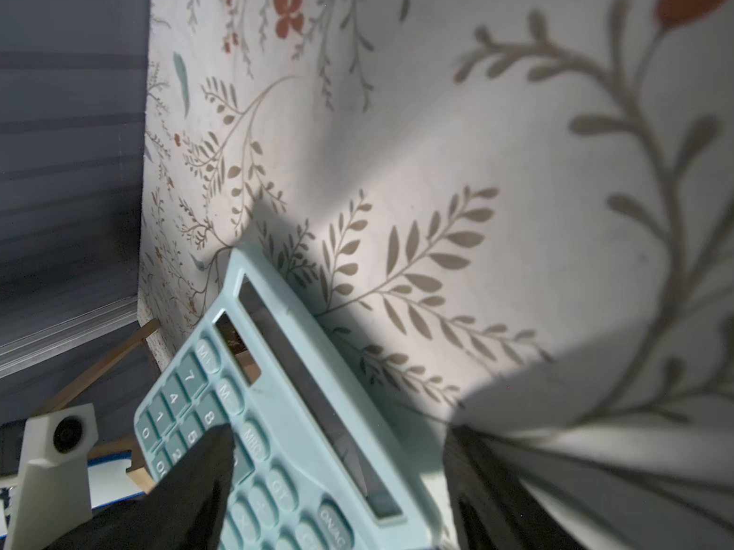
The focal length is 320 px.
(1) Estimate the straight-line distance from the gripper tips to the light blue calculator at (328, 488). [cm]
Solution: approx. 4.6 cm
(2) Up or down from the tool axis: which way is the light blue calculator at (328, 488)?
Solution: down
